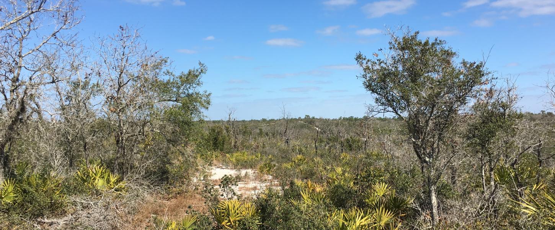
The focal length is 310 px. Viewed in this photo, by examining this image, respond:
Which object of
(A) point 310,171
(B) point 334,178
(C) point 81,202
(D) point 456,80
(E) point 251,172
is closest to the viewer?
(D) point 456,80

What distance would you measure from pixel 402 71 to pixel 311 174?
7.00 metres

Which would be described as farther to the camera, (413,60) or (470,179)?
(470,179)

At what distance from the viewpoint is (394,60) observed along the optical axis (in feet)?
22.4

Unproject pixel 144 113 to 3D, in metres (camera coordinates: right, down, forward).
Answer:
(-4.08, -0.05, 9.51)

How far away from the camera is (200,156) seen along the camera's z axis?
11742 mm

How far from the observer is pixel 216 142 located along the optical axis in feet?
71.4

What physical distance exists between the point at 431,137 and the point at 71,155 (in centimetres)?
1013

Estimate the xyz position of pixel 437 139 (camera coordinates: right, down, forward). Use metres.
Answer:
(3.34, 0.52, 6.51)

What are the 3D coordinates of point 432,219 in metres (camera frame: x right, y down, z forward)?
(3.25, 2.19, 6.52)

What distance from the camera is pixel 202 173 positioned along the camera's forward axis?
1204cm

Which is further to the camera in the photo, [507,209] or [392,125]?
[392,125]

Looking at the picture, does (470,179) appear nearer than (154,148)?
Yes

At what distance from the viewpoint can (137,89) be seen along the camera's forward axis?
9.45 m

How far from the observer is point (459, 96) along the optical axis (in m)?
6.31

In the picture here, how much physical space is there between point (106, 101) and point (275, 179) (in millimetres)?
7697

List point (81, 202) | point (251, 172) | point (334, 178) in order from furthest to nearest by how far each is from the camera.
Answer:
point (251, 172)
point (334, 178)
point (81, 202)

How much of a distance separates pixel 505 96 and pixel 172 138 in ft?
31.6

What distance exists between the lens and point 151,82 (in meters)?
9.72

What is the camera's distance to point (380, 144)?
15500mm

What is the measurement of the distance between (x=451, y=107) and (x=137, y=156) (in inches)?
363

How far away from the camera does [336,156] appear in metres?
16.4

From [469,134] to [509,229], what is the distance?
2.44m
